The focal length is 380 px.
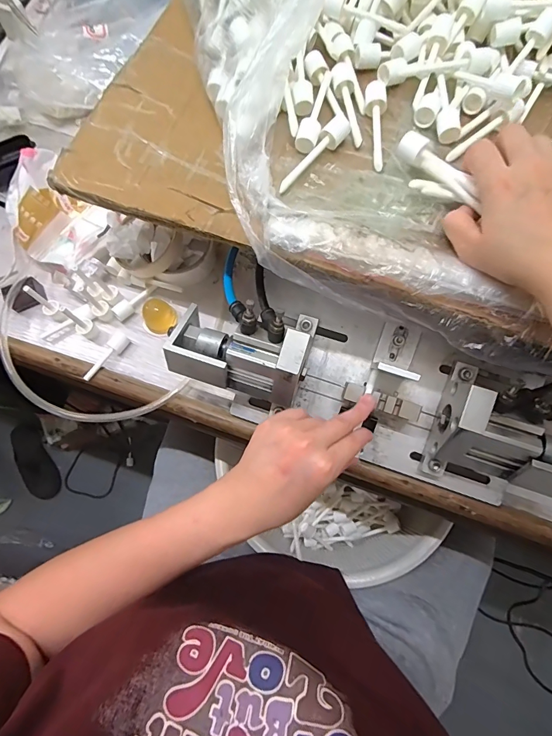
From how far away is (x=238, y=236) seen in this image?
1.036 ft

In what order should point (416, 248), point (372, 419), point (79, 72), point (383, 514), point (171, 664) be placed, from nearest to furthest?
point (171, 664) < point (416, 248) < point (372, 419) < point (79, 72) < point (383, 514)

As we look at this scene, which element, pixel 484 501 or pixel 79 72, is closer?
pixel 484 501

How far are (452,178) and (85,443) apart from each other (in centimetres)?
113.4

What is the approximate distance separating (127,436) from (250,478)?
927 mm

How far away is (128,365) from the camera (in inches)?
17.45

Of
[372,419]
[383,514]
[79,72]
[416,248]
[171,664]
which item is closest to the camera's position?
[171,664]

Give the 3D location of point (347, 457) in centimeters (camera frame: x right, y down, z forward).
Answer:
(5.5, 6.9, 29.6)

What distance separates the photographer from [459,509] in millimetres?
378

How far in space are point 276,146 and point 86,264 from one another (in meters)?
0.272

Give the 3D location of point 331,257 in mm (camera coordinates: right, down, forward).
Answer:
(43, -84, 291)

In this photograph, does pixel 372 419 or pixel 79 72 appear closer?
pixel 372 419

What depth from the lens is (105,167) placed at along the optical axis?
0.347 metres

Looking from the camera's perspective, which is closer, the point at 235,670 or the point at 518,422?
the point at 235,670

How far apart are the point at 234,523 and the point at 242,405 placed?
0.140 m

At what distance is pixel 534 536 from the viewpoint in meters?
0.372

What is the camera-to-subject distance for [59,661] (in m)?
0.232

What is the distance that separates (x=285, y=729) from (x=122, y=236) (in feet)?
1.485

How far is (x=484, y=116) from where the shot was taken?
0.338 metres

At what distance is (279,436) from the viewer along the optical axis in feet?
0.957

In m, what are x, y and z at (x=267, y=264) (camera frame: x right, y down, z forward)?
(-0.007, -0.083, 0.304)

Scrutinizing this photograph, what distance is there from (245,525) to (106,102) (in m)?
0.408

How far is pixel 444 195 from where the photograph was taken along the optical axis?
0.986ft
